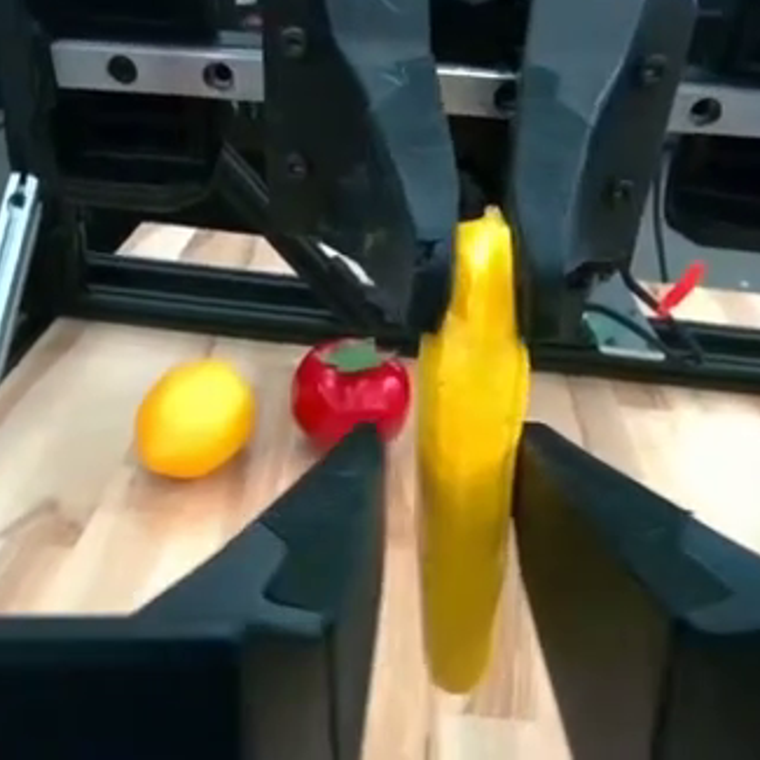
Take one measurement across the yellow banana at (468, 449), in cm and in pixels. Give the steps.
Physical size: about 1.3 cm
Edges: (416, 446), (514, 452)
Size in the image = sqrt((514 - 416)^2 + (452 - 446)^2) = 98 px
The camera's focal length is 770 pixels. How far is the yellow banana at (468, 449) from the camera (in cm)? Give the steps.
Depth = focal length * physical size / size in the image = 770 * 1.3 / 98 = 10.2 cm
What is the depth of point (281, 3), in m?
0.134
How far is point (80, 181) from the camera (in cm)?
16.8
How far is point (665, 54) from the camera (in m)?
0.136
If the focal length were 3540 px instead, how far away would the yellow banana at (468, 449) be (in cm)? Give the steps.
Depth = focal length * physical size / size in the image = 3540 * 1.3 / 98 = 47.0 cm
